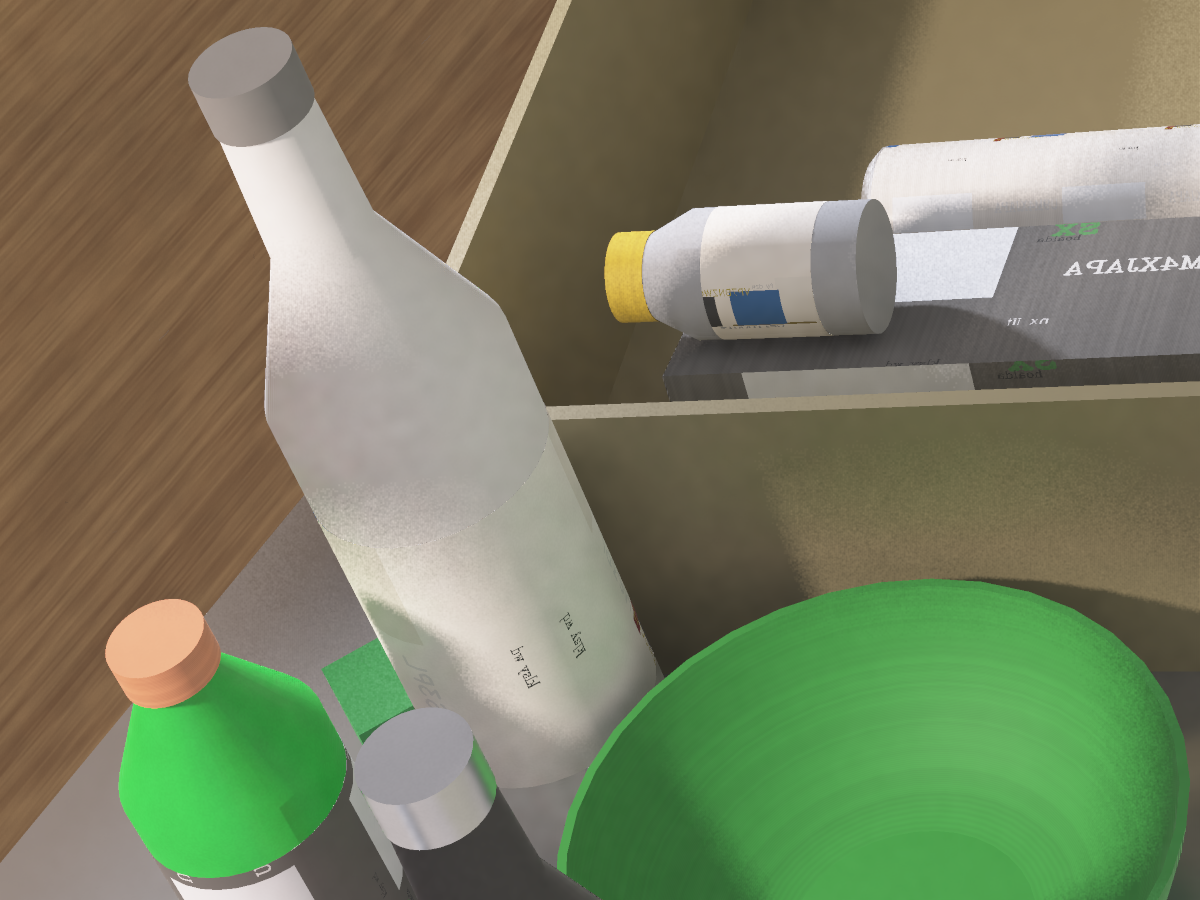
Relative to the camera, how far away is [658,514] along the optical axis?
1.06 metres

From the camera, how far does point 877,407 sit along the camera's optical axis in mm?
1001

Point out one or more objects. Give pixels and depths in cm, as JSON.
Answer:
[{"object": "bottle", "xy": [759, 271], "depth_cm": 106.8}]

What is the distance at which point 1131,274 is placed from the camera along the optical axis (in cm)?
107.3

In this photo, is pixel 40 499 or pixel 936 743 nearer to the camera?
pixel 936 743

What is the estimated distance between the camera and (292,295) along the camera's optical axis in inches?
36.99

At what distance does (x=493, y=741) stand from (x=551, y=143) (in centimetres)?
25.0

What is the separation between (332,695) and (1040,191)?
0.30 m

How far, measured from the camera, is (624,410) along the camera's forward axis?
1.03 m

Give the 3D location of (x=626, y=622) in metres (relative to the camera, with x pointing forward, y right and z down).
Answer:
(1.041, 0.008, 0.053)

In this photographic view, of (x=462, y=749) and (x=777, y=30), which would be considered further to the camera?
(x=777, y=30)

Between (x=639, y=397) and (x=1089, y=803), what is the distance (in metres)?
0.28

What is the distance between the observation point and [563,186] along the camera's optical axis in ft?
3.91

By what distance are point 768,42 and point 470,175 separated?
11.43 inches

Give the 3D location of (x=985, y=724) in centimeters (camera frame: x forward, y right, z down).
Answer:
(103.3, 11.9, 8.4)

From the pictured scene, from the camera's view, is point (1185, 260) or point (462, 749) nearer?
point (462, 749)

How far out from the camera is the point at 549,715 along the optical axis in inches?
40.39

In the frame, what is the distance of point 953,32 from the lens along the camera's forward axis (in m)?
1.32
